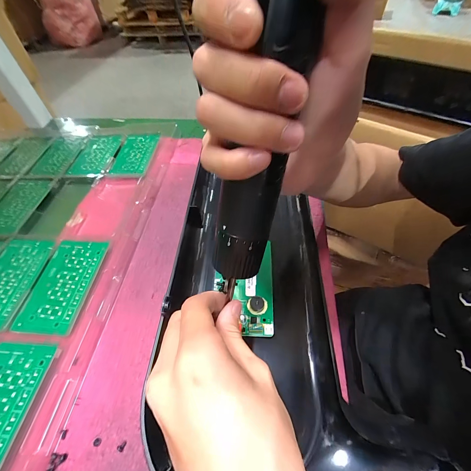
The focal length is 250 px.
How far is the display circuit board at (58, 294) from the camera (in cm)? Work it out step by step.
Edge pixels: (92, 241), (37, 333)
Actual size ≈ 11.6 cm
Size in the image = √((92 − 37)² + (333 − 241)²) = 107 px
Distance from the camera = focal length × actual size / size in the image = 250 × 11.6 / 107 = 27.1 cm
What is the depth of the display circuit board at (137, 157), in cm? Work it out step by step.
Edge pixels: (109, 173), (159, 135)
Actual size ≈ 10.4 cm
Size in the image = √((159 − 109)² + (173 − 135)²) = 63 px
Distance from the camera = focal length × actual size / size in the image = 250 × 10.4 / 63 = 41.3 cm
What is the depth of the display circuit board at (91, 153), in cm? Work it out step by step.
Edge pixels: (66, 174), (121, 137)
Actual size ≈ 11.1 cm
Size in the image = √((121 − 66)² + (174 − 137)²) = 66 px
Distance from the camera = focal length × actual size / size in the image = 250 × 11.1 / 66 = 42.0 cm
